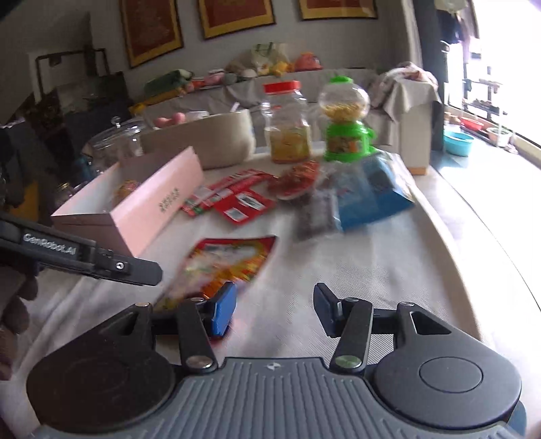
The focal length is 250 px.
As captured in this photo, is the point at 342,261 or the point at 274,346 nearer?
the point at 274,346

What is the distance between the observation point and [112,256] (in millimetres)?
143

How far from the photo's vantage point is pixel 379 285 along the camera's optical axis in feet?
0.62

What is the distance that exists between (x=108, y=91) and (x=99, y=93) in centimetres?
12.7

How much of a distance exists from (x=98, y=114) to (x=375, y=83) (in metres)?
2.37

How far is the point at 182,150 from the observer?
0.40 meters

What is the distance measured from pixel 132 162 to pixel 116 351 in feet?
1.54

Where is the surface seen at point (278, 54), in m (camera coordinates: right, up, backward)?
(0.036, 1.466, -1.763)

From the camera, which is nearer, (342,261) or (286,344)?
(286,344)

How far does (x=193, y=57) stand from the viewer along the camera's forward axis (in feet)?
6.37

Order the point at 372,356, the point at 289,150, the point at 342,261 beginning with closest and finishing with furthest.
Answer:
the point at 372,356 → the point at 342,261 → the point at 289,150

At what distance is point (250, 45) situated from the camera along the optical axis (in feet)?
6.01

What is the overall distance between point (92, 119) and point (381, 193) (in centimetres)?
248.4

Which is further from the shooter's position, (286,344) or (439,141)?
(439,141)

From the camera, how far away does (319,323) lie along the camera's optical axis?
170 millimetres

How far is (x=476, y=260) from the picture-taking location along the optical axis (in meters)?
0.79

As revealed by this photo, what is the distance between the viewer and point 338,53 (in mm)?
1757

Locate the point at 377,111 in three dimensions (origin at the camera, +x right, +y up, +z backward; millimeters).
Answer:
(633, 712, -1327)

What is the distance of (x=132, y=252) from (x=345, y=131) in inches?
14.29

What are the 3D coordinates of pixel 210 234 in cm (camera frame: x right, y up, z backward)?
(-7.5, -0.8, -29.1)

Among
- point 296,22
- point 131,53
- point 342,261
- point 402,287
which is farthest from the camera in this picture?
point 131,53

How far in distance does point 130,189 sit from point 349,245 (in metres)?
0.34

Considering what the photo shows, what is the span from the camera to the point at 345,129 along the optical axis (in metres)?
0.38
